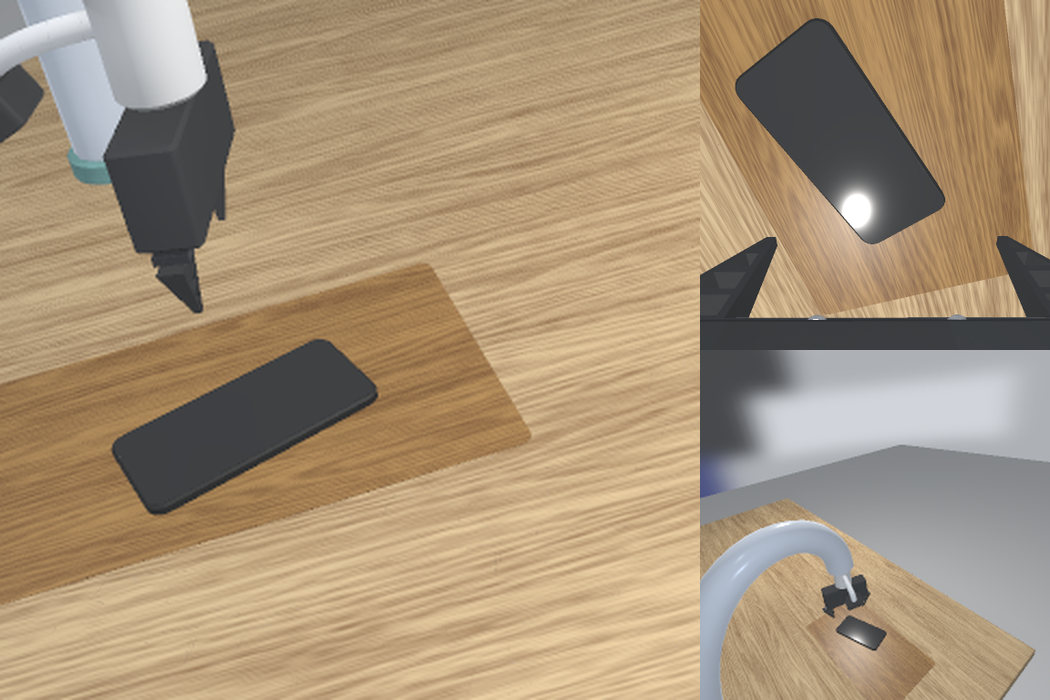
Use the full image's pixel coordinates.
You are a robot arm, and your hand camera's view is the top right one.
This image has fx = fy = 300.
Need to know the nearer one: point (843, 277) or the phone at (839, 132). It looks like the phone at (839, 132) is nearer.
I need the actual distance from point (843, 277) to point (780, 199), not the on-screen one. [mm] 93 mm
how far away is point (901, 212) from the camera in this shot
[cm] It's roughly 23.2 cm from the lens.
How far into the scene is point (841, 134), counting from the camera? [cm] Looks like 20.6 cm.
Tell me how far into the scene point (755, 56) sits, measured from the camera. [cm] Estimated at 19.3 cm.
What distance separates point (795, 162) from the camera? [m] 0.216 m from the camera.
